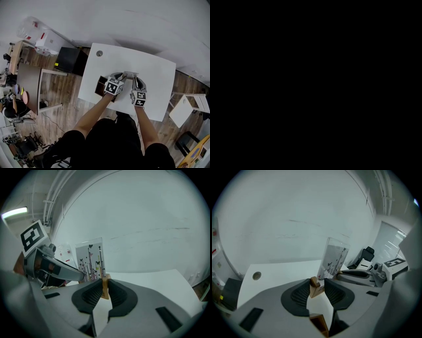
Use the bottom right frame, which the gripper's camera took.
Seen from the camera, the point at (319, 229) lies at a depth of 51.4 centimetres.
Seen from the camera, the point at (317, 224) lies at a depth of 47.2 centimetres.
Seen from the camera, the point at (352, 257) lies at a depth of 141.7 centimetres.
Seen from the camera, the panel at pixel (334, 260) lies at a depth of 9.3 centimetres.
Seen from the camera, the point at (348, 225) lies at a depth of 65.3 centimetres.
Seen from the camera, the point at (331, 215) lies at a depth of 47.0 centimetres.
